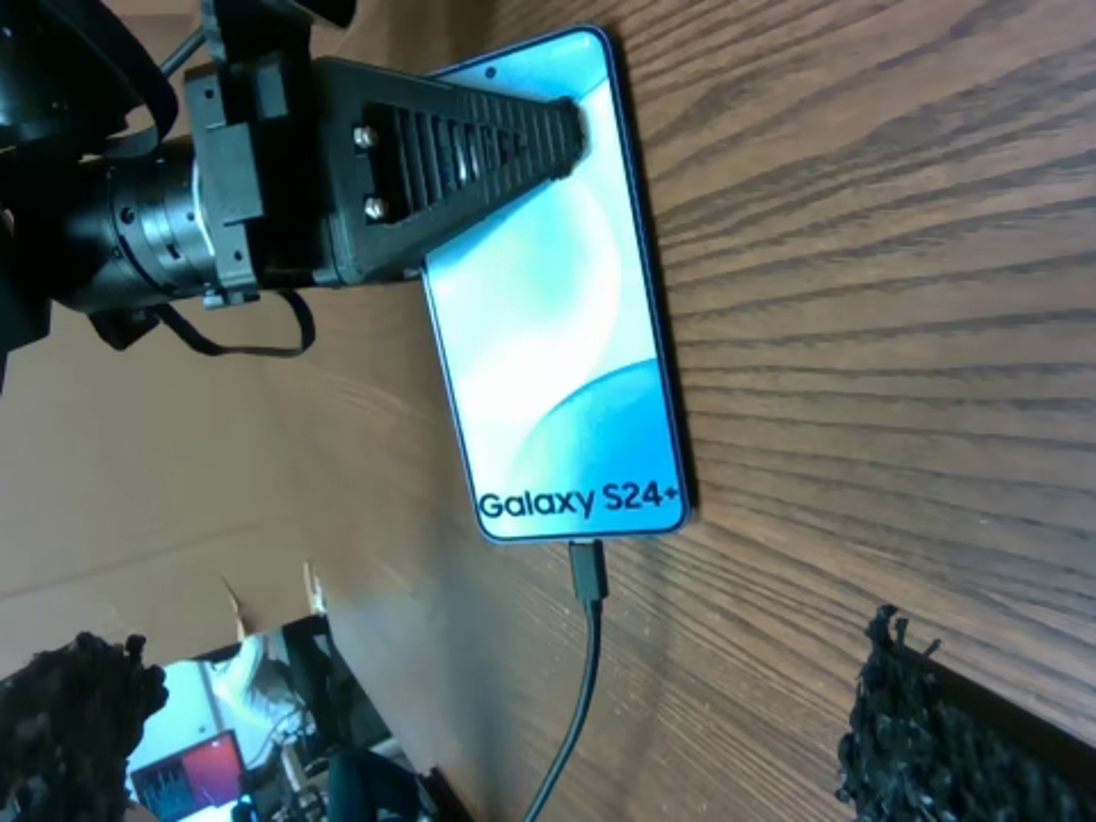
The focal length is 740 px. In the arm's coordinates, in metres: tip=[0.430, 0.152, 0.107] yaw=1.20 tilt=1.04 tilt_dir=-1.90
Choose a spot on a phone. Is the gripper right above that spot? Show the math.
Phone: at (558, 320)
Spot straight below the gripper: (1009, 450)
Offset right in the image ≈ -0.127 m
Offset up in the image ≈ -0.009 m (as if seen from straight overhead; perspective puts the point's pixel above the landing spot)
Image right, in the arm's axes = (cos(yaw), sin(yaw)) = (cos(1.20), sin(1.20)) = (0.362, 0.932)
Image up, in the arm's axes = (-sin(yaw), cos(yaw)) = (-0.932, 0.362)
Move = offset right × image right + offset up × image up = -0.127 × (0.362, 0.932) + (-0.009) × (-0.932, 0.362) = (-0.038, -0.122) m
New position = tip + move = (0.430, 0.152) + (-0.038, -0.122) = (0.392, 0.030) m
Length of the move = √((-0.038)² + (-0.122)²) = 0.128 m
Lined up (within 0.02 m)? 0.128 ≥ 0.02, so no
